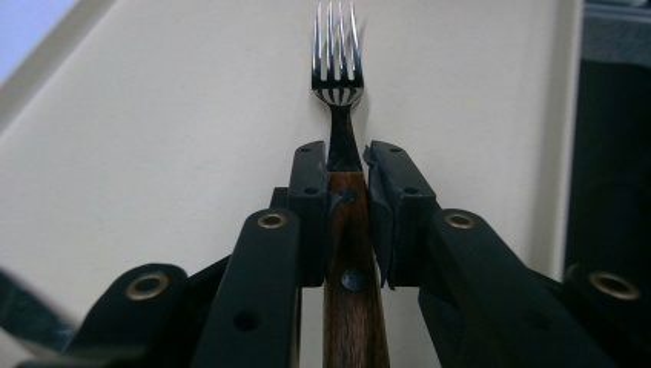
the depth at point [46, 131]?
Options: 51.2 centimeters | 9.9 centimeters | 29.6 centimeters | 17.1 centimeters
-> 17.1 centimeters
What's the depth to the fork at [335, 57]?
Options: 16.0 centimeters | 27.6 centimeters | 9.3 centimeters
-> 16.0 centimeters
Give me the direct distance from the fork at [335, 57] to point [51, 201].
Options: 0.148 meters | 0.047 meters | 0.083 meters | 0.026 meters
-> 0.148 meters
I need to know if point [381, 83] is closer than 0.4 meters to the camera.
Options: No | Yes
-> Yes
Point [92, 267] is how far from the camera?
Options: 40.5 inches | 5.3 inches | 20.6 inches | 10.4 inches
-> 5.3 inches
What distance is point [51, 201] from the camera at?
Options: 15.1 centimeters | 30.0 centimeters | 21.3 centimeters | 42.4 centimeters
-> 15.1 centimeters
